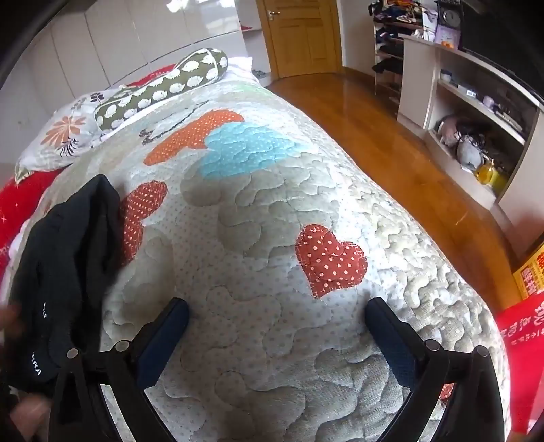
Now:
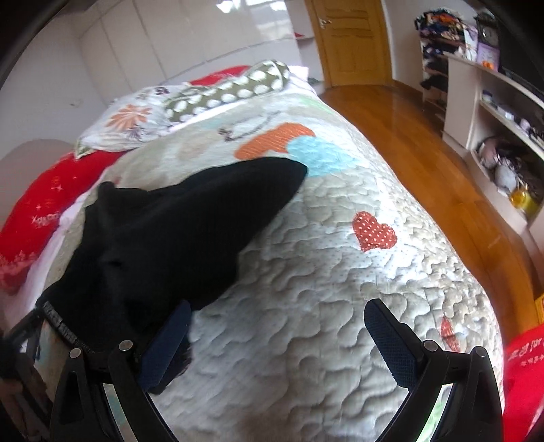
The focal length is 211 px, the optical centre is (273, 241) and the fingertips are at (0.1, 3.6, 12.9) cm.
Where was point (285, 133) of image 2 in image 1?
[207, 123]
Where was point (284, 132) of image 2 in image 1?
[206, 122]
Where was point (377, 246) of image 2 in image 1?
[338, 285]
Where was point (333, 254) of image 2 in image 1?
[264, 304]
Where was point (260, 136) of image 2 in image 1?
[178, 132]
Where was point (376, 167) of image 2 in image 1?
[328, 153]
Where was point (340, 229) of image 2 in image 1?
[277, 261]
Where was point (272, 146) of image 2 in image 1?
[188, 141]
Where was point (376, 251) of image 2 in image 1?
[338, 293]
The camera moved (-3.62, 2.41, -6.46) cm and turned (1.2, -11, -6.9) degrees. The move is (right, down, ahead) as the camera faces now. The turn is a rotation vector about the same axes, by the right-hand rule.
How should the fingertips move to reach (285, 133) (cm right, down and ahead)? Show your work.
Match in image 1: (207, 123)
Lens distortion: too large to triangulate
Estimated depth ≈ 28.1 cm
Right of the camera ≈ 1.9 cm
Down from the camera ≈ -16.0 cm
Offset = (right, down, depth) − fingertips = (1.9, -16.0, 28.1) − (0.1, 3.6, 12.9) = (1.8, -19.6, 15.2) cm
Would the fingertips close on that exact spot? no
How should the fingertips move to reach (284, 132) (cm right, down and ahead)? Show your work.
Match in image 1: (206, 122)
Lens distortion: too large to triangulate
Estimated depth ≈ 28.5 cm
Right of the camera ≈ 1.7 cm
Down from the camera ≈ -16.4 cm
Offset = (right, down, depth) − fingertips = (1.7, -16.4, 28.5) − (0.1, 3.6, 12.9) = (1.6, -20.0, 15.6) cm
Would the fingertips close on that exact spot? no
